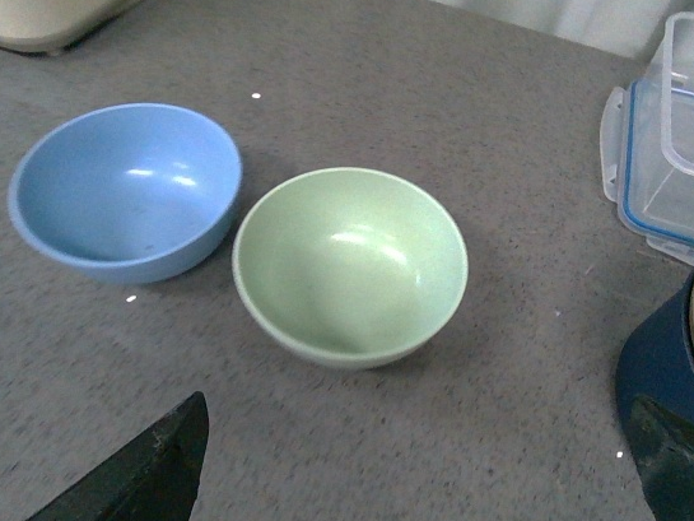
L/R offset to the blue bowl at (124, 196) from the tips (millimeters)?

left 180

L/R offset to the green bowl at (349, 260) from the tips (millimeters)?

left 20

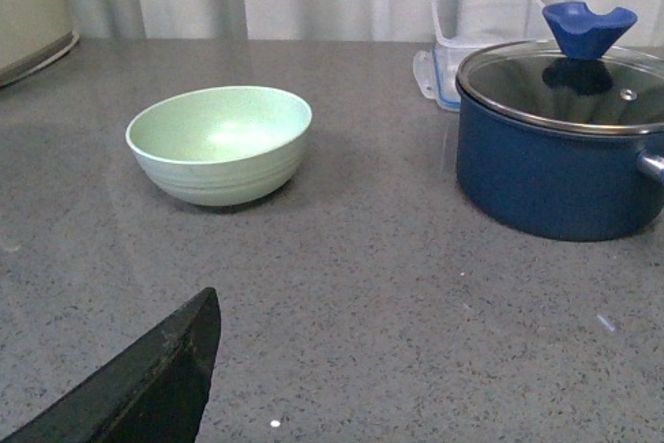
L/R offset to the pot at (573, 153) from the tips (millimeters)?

right 103

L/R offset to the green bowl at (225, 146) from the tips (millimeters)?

left 146

